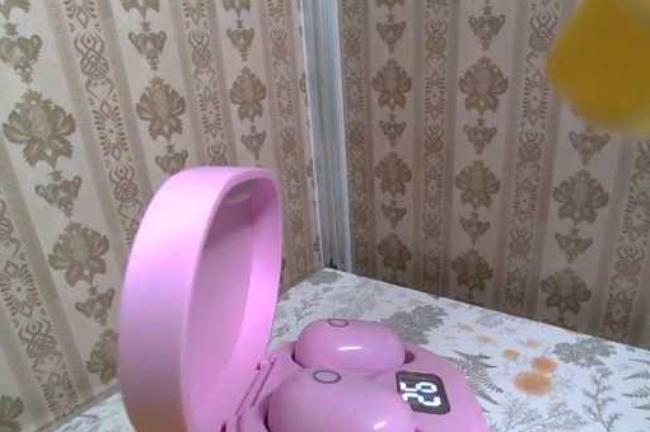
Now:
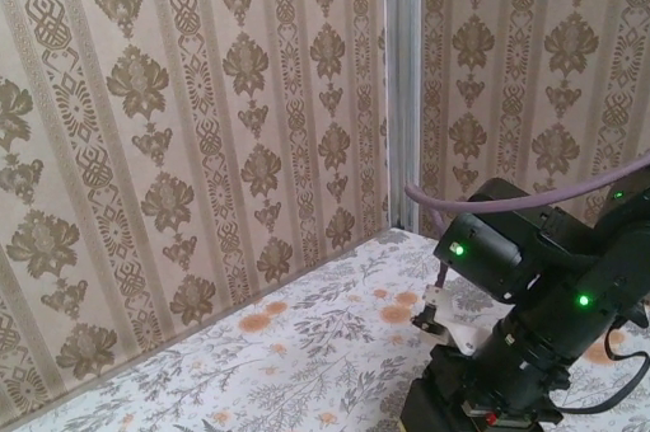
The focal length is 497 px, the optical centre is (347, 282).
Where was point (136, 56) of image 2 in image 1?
[37, 101]
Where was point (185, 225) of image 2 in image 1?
[100, 277]
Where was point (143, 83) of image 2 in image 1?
[45, 129]
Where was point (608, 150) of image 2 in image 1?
[526, 184]
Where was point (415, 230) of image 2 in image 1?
[348, 269]
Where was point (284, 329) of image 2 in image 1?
hidden
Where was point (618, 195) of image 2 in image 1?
moved
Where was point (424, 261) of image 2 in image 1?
[357, 300]
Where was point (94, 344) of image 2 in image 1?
out of view
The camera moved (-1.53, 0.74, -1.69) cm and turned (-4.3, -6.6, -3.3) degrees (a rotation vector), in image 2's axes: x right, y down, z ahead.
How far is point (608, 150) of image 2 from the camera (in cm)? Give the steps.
In image 1: (526, 184)
Lens distortion: small
Without the rotation = (526, 184) rotated by (4.3, 6.6, 3.3) degrees = (605, 151)
Parallax in x = 605 - 608 = -3 px, too small to triangulate
Depth: about 64.4 cm
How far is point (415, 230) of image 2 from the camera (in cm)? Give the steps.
In image 1: (348, 269)
Lens distortion: small
Without the rotation = (348, 269) rotated by (4.3, 6.6, 3.3) degrees = (408, 233)
Parallax in x = 408 - 415 = -7 px, too small to triangulate
Depth: about 92.3 cm
